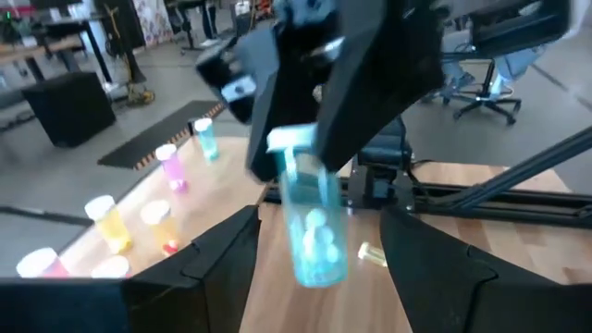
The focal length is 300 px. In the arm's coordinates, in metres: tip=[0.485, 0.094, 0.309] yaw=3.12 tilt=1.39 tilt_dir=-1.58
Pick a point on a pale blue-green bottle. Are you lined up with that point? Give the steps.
Pale blue-green bottle: pixel (310, 227)
Spot straight below the gripper: (325, 220)
Error right in the picture ≈ -0.005 m
Error up in the picture ≈ -0.002 m
Picture right, in the arm's axes = (cos(yaw), sin(yaw)) = (cos(3.12), sin(3.12)) = (-1.000, 0.022)
Picture up, in the arm's axes = (-sin(yaw), cos(yaw)) = (-0.022, -1.000)
Move = error right × picture right + error up × picture up = -0.005 × (-1.000, 0.022) + (-0.002) × (-0.022, -1.000) = (0.005, 0.002) m
Goal = tip + move = (0.485, 0.094) + (0.005, 0.002) = (0.490, 0.096) m
Distance to move = √(0.005² + 0.002²) = 0.005 m
Lined up (within 0.02 m)? 0.005 < 0.02, so yes
